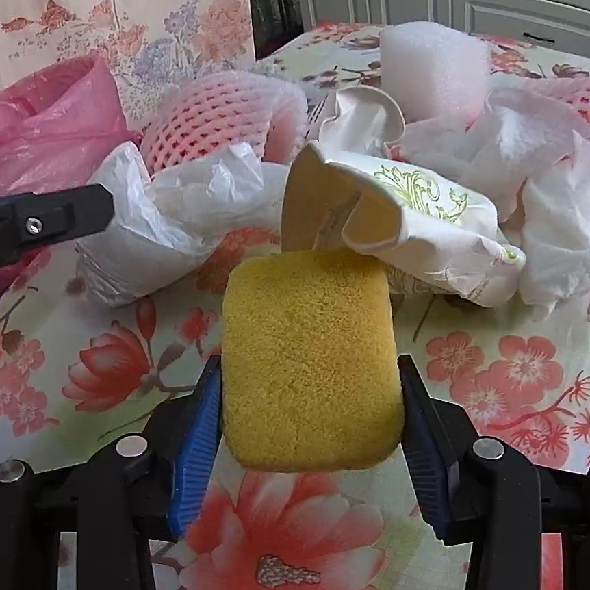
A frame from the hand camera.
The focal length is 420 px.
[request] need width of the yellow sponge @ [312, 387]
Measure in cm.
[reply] 4.7 cm
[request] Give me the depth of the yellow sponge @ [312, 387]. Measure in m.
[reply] 0.106 m
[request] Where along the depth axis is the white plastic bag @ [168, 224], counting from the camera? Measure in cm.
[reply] 18.4 cm
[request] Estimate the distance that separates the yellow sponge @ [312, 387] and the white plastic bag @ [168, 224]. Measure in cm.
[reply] 11.3 cm
